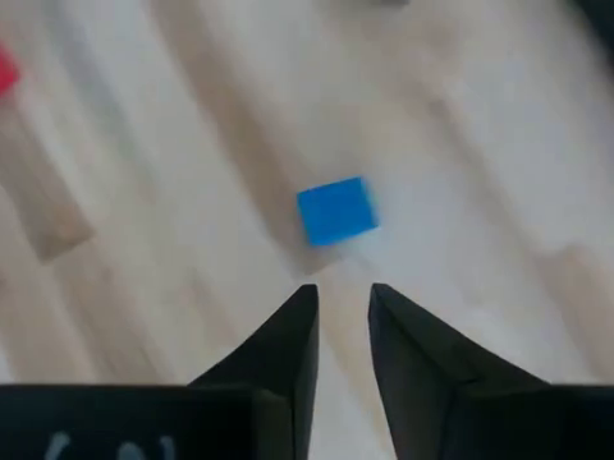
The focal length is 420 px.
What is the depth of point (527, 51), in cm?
24.7
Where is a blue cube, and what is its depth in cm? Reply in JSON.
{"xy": [335, 210], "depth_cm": 24.0}
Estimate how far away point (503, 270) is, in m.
0.237
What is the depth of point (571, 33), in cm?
24.6
